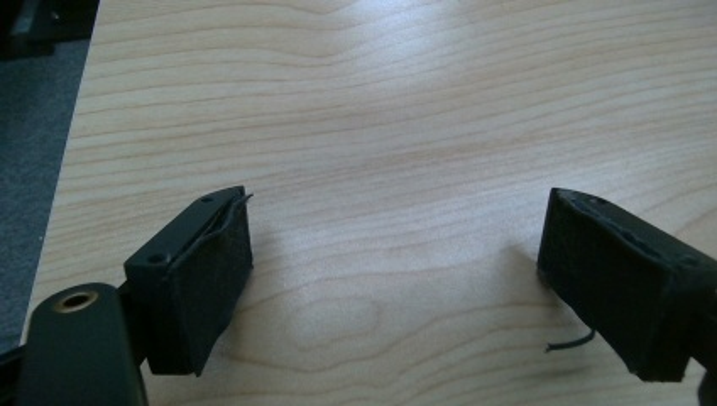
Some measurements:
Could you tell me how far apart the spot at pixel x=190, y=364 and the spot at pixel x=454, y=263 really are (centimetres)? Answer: 7.7cm
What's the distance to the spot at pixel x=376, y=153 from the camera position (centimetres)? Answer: 13.1cm
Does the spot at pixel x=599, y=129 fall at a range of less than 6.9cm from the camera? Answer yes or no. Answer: no
